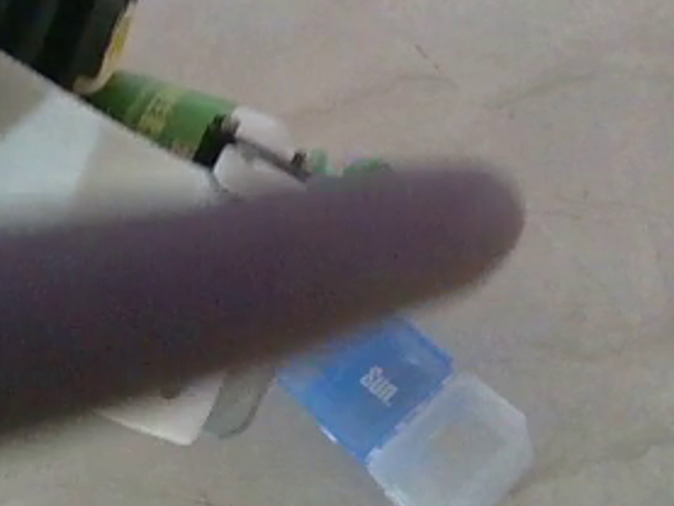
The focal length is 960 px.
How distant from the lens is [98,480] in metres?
0.31

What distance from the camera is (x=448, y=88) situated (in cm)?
36.6

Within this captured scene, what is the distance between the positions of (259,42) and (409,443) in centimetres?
21.1

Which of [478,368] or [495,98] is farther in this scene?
[495,98]

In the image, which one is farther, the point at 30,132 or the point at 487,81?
the point at 487,81

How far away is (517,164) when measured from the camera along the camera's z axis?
1.104 ft

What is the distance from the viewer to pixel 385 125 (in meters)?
0.36

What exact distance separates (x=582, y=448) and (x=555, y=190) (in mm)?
93

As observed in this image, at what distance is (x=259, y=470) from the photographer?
298 millimetres

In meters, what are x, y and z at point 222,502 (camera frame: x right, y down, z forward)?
(-0.035, 0.076, 0.295)

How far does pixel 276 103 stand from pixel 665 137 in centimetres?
15.3

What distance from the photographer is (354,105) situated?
0.38 meters

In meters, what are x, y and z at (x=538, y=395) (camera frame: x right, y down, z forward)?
(0.060, 0.042, 0.285)

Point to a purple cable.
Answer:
(47, 322)

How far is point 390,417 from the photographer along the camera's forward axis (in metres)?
0.27

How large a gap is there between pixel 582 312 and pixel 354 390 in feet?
0.26

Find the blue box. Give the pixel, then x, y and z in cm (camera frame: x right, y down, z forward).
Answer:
(397,402), at (1.7, 4.2, 27.1)

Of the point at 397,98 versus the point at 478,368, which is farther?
the point at 397,98

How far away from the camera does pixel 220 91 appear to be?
1.322 ft
